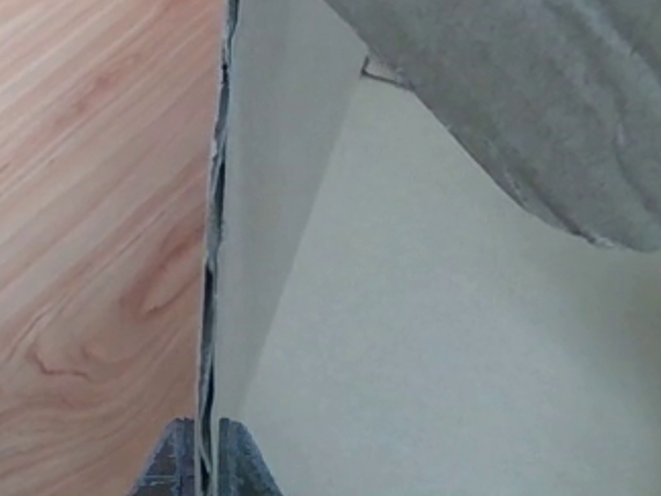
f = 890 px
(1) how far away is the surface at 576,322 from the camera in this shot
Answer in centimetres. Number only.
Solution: 38.0
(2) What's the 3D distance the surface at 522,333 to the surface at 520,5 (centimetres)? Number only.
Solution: 26.8
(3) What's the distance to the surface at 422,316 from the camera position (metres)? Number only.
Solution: 0.356
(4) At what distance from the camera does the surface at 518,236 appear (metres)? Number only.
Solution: 0.391
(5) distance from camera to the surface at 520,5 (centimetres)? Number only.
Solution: 11.4
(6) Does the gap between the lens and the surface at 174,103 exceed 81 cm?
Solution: No
